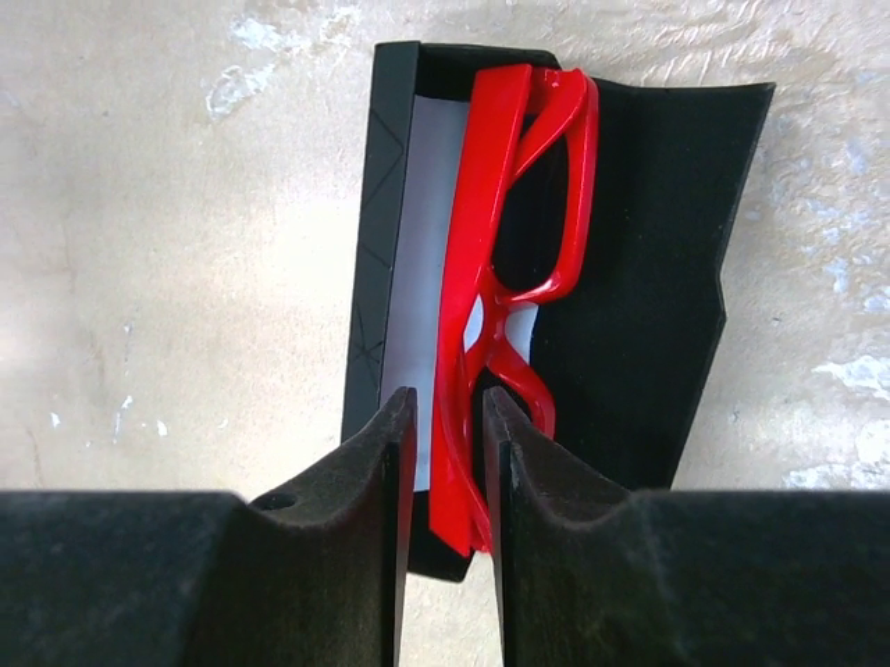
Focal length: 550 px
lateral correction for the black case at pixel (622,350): Right
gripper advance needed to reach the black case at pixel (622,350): 1.2 centimetres
